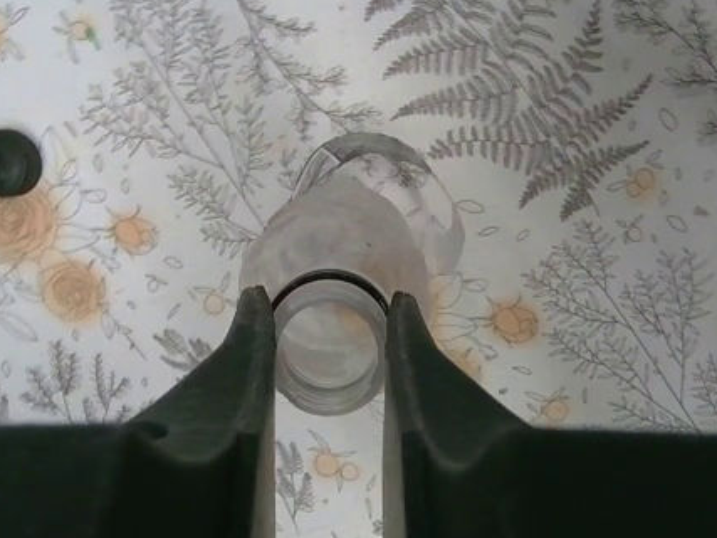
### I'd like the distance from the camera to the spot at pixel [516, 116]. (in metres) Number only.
0.280

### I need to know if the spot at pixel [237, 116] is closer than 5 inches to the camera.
no

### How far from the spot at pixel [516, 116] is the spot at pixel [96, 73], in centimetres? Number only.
18.2

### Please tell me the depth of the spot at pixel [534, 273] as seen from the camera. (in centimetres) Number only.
29.2

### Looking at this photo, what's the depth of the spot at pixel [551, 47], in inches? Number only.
10.8

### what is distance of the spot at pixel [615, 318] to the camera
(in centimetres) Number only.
29.5

